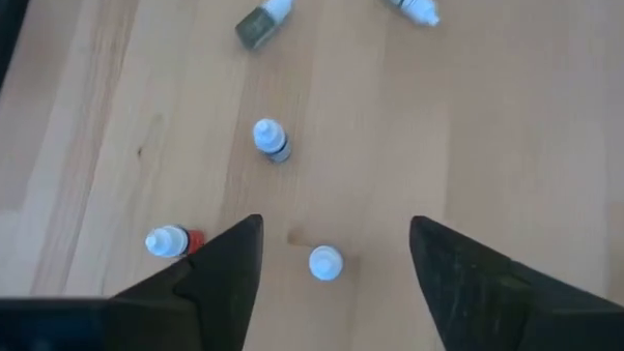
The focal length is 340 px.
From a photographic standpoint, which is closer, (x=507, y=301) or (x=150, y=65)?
(x=507, y=301)

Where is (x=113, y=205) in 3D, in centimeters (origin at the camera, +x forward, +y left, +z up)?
(22.2, 13.5, -2.0)

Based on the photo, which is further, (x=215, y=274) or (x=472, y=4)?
(x=472, y=4)

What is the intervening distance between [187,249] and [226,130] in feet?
0.268

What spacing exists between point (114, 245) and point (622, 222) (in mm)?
317

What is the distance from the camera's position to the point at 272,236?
0.213 meters

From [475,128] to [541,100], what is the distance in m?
0.047

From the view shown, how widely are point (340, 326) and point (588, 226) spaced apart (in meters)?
0.161

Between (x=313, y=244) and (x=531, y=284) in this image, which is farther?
(x=313, y=244)

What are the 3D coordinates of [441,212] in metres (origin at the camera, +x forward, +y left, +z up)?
(0.210, -0.080, -0.023)

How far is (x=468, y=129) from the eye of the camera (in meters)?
0.218

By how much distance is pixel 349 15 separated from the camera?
0.235 metres

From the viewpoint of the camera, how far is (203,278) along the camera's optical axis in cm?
6.2

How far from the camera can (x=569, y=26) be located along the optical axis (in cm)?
22.6

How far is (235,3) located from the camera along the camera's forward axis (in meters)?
0.242

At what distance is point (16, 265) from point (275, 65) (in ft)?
0.731

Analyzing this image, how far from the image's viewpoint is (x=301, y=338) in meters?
0.202

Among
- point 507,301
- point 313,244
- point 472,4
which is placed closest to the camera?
point 507,301

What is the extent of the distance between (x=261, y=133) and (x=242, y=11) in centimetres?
11.7

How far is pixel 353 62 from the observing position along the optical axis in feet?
0.753

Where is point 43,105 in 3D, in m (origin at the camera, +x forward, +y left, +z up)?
(0.237, 0.197, 0.052)

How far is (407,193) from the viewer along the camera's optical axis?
0.700 ft

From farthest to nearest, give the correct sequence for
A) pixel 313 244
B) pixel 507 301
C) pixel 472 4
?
pixel 472 4 > pixel 313 244 > pixel 507 301
